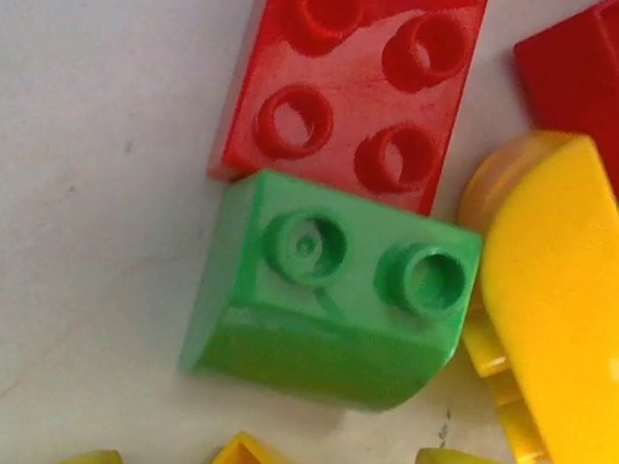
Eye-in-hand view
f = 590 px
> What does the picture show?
It shows a close-up of red, green and yellow plastic toy bricks on a pale surface.
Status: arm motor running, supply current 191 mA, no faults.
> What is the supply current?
191 mA
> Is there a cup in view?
No, there is no cup in view.
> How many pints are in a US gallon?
There are 8 US pints in a US gallon.
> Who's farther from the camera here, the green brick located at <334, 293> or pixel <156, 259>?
pixel <156, 259>
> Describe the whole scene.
Several glossy plastic toy bricks lie on a pale, slightly marked surface. A green brick with two studs and a curved side sits near the middle, touching a red studded brick above it. A curved yellow piece and part of another red piece are on the right, with bits of yellow along the bottom edge.
